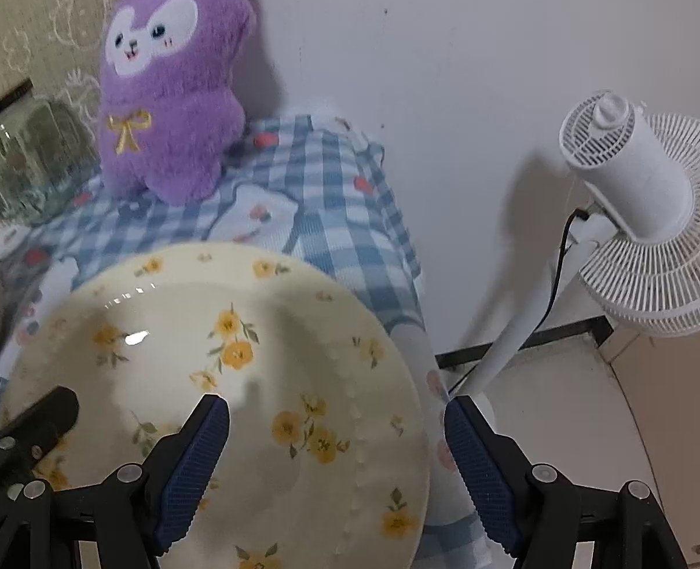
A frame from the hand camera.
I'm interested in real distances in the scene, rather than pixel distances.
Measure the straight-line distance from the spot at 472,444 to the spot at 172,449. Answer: I get 83 mm.
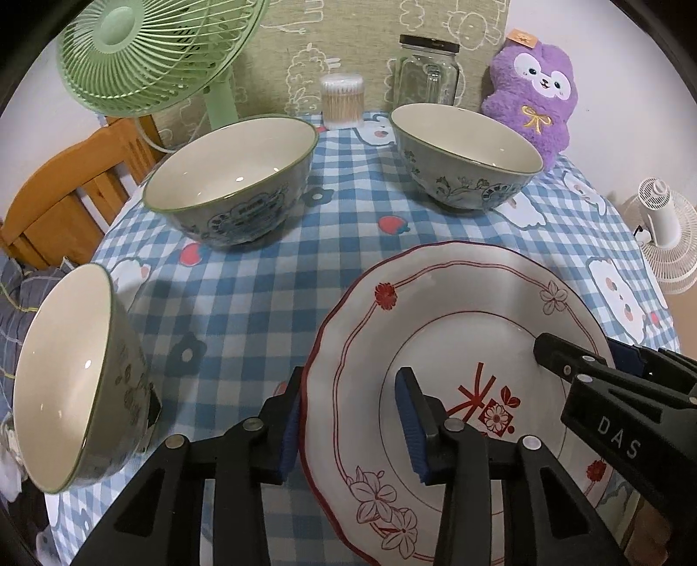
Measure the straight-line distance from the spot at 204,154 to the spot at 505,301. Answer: I get 245 mm.
